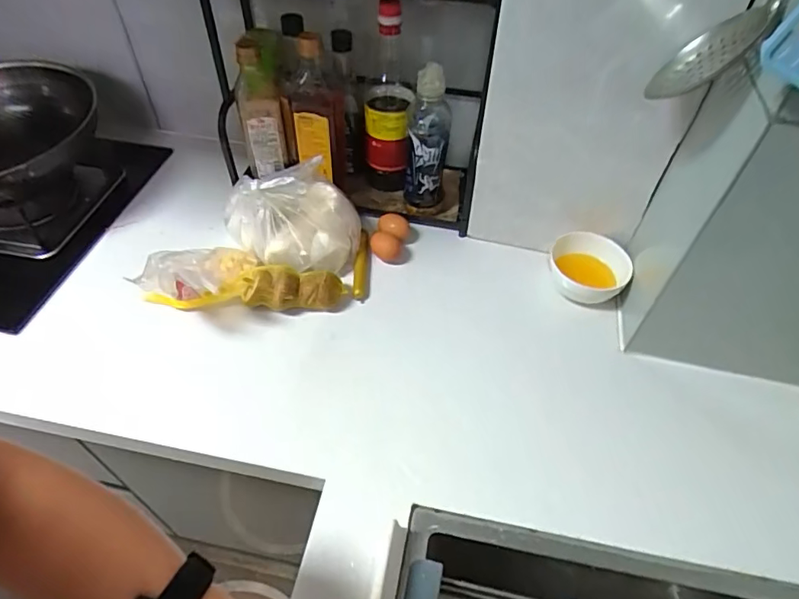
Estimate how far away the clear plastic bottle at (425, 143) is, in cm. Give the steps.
Opposite edges: (437, 62), (420, 208)
Real span ≈ 22.2 cm
Apparent span = sqrt((437 - 420)^2 + (208 - 62)^2) = 147 px
Focal length ≈ 510 px
Depth = focal length * real span / apparent span = 510 * 22.2 / 147 = 77.0 cm
